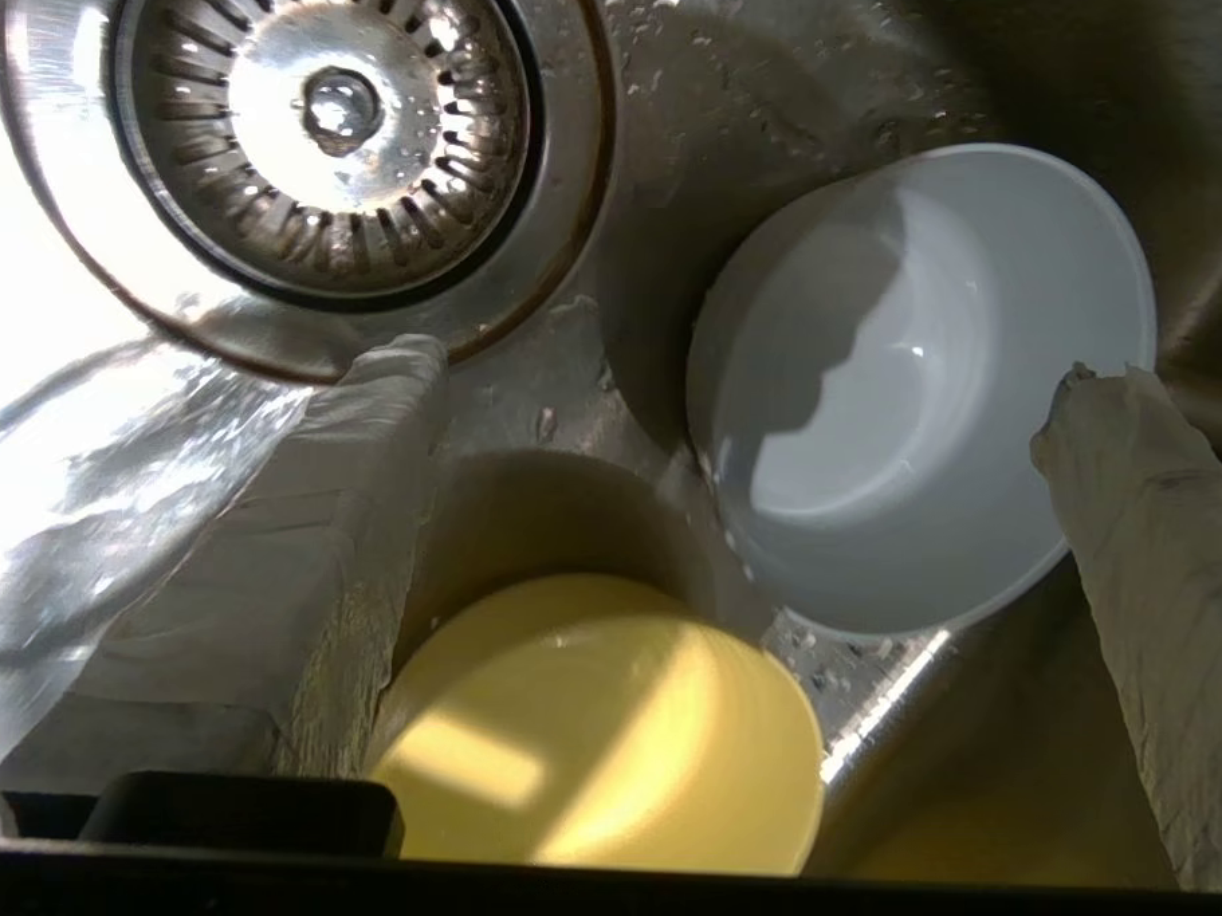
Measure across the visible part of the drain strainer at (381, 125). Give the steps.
Real size ≈ 8.4 cm
Endpoints: (122, 125), (530, 125)
Apparent size = 530 - 122 = 408 px
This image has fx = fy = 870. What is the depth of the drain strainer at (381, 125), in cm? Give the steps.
Depth = focal length * real size / apparent size = 870 * 8.4 / 408 = 17.9 cm
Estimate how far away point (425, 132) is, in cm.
19.5
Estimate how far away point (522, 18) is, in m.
0.19
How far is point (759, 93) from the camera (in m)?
0.21
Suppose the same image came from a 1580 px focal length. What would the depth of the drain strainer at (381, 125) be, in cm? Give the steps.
Depth = focal length * real size / apparent size = 1580 * 8.4 / 408 = 32.5 cm
